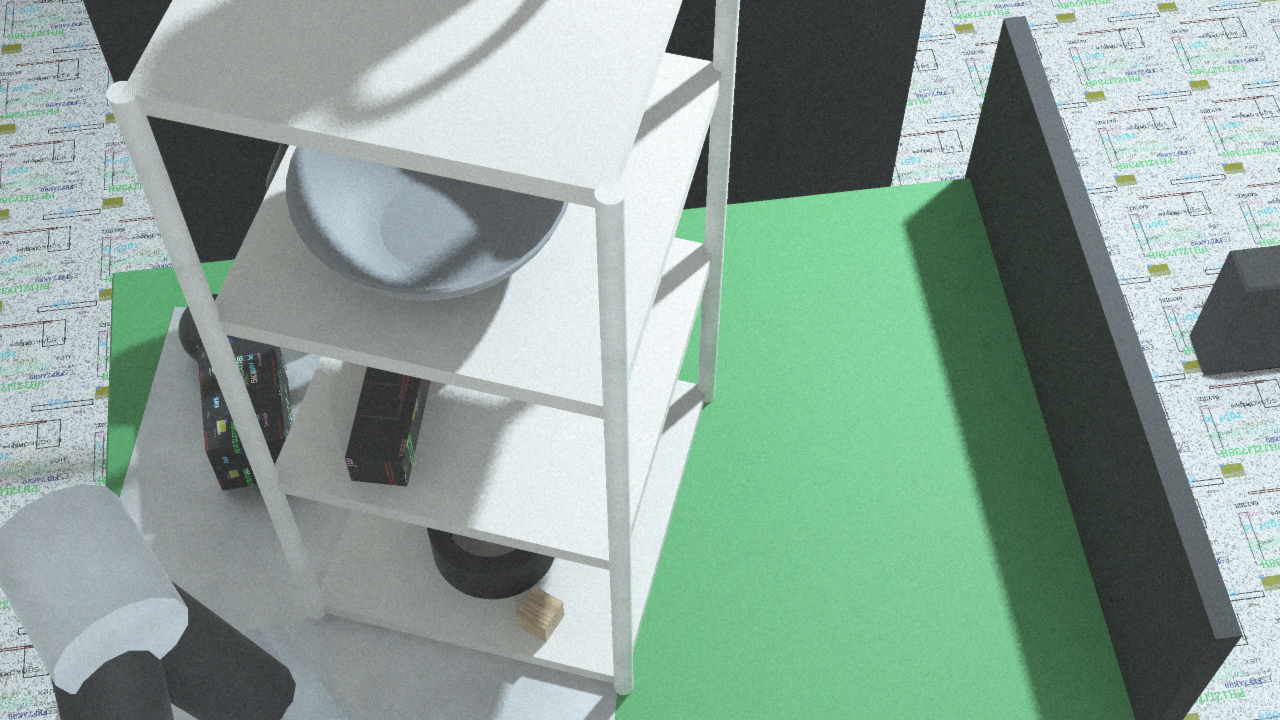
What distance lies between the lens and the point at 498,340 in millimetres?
1098

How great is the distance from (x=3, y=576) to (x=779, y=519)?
0.712 meters

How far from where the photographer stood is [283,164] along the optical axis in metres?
1.176

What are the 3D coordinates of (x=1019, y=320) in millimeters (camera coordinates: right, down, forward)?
(354, -37, 1623)

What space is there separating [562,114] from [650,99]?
0.971ft

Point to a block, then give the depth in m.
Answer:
[540, 614], 1.432 m

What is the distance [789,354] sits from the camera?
1.623m

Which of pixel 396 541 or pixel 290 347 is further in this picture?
pixel 396 541

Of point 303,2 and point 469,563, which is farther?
point 469,563

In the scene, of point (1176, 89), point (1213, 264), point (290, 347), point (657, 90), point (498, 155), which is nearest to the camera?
point (498, 155)

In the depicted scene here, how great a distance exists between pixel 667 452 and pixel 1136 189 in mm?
1466

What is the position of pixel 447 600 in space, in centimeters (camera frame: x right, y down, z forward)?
(-16.3, 20.3, 147.0)

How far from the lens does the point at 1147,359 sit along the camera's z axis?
2.578 meters

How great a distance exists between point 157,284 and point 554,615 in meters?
0.537

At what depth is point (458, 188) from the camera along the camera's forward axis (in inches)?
45.63

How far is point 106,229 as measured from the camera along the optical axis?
271.3 centimetres

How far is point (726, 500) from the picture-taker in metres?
1.540

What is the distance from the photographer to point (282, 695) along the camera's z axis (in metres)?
1.238
